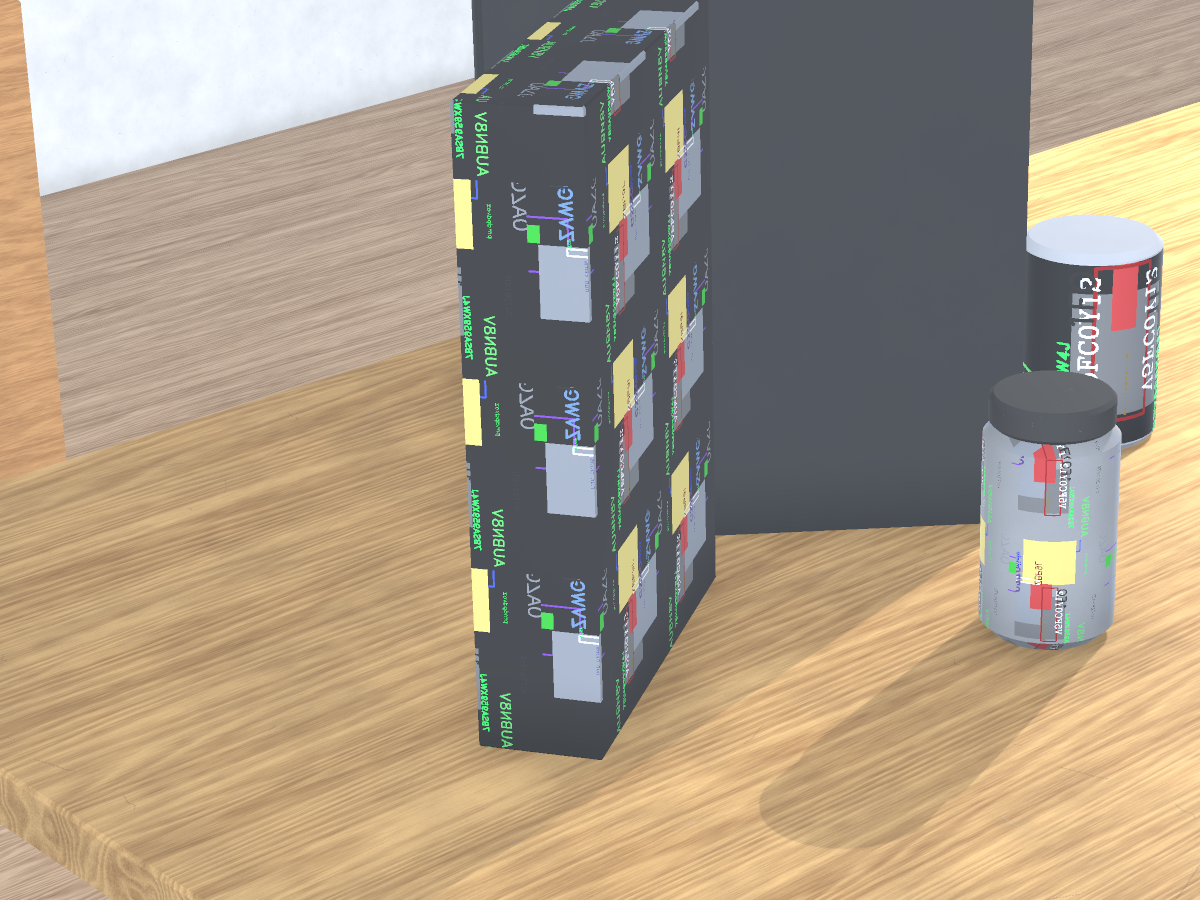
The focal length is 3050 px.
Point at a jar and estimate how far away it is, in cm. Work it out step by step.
Location: (1049, 509)
Edges: (1046, 649), (1053, 371)
Span in the image = √((1053 − 1046)² + (649 − 371)²) = 278 px
Actual span ≈ 12.6 cm
Distance from the camera = focal length × actual span ÷ span in the image = 3050 × 12.6 ÷ 278 = 138.2 cm
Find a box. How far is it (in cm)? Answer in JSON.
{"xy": [586, 364], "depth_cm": 123.5}
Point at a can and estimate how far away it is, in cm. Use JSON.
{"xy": [1097, 309], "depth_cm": 157.2}
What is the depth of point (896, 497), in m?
1.517
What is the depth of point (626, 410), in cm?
129.2
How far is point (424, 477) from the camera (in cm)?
159.9
